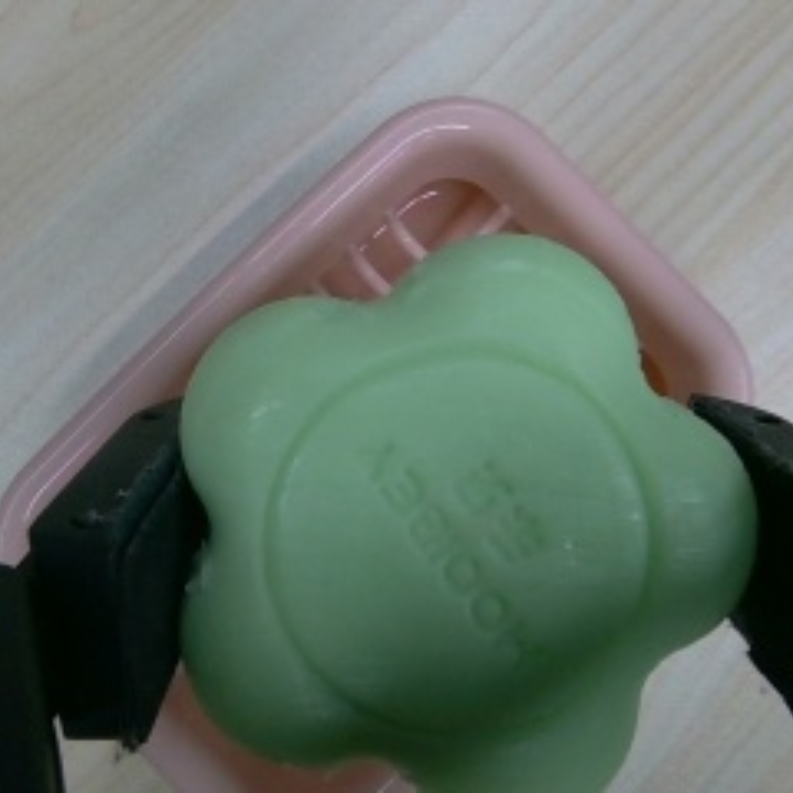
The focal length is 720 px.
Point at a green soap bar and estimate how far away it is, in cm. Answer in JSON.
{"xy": [480, 510], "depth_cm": 7.1}
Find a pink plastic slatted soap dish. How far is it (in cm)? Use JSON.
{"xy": [457, 173], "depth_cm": 13.1}
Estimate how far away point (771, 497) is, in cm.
7.9
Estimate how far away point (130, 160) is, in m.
0.153
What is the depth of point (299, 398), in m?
0.072
